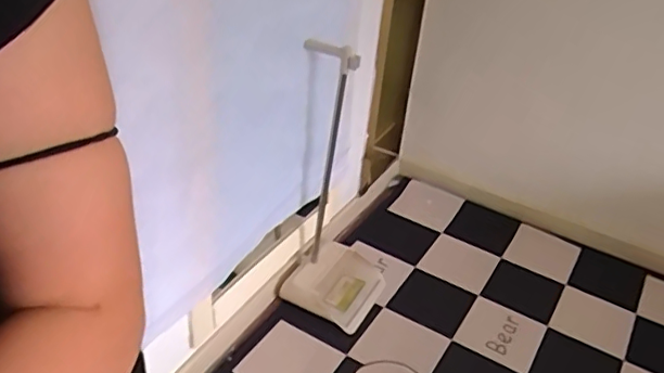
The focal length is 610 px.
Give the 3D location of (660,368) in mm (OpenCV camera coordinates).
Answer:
(920, 509, 1706)

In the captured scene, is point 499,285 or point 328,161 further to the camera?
point 499,285

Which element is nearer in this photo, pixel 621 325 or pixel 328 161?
pixel 328 161

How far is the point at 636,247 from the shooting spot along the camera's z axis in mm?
2052

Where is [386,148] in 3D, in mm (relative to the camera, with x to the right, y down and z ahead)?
(212, -149, 2355)

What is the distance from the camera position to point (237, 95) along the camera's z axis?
4.989ft

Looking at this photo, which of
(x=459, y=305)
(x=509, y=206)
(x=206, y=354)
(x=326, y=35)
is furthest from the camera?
(x=509, y=206)

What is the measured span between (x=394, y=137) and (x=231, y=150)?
0.943 metres

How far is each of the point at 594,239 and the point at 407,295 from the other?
0.752 meters

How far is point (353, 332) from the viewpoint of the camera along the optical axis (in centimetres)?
171.2

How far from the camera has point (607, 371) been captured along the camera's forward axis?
66.80 inches

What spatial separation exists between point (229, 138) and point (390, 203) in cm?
86.7

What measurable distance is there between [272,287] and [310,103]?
2.010 ft

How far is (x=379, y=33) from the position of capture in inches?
70.64

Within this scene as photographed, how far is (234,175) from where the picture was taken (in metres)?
1.550

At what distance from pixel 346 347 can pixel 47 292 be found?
147.2 cm

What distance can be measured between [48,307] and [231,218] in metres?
1.273

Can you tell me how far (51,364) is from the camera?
0.277 metres

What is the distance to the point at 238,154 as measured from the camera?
5.102ft

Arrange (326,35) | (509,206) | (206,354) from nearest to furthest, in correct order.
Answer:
(326,35) < (206,354) < (509,206)

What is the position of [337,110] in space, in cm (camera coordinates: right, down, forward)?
(1.5, -19.3, 153.6)

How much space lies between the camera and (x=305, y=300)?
1.756 meters
